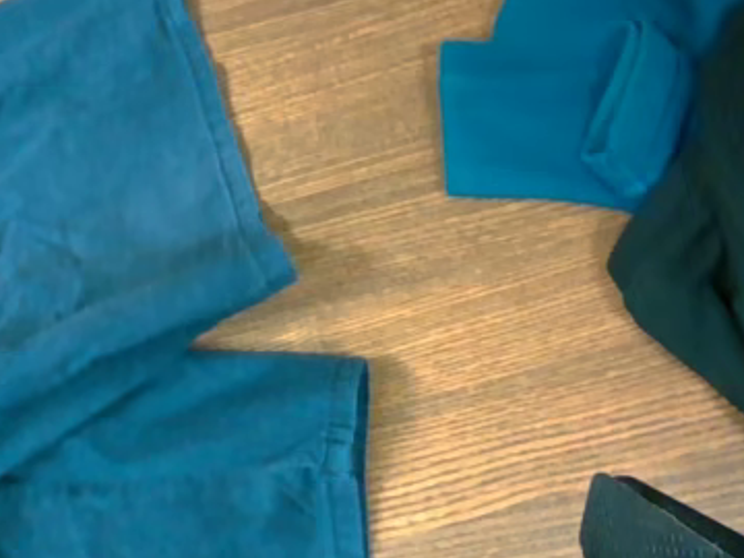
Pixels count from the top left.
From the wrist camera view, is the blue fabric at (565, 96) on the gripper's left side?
no
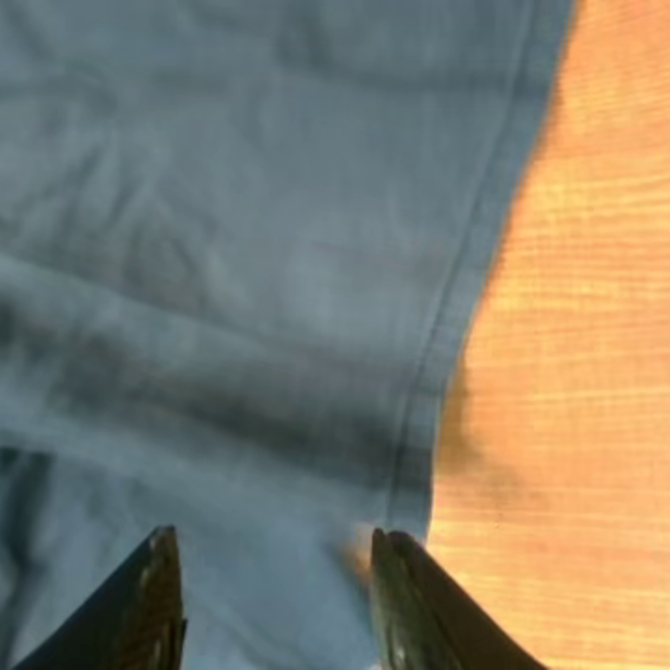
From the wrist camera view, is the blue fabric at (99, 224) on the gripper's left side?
yes
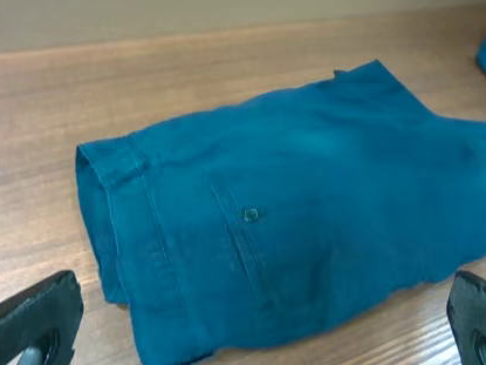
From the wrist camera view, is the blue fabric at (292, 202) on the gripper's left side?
no
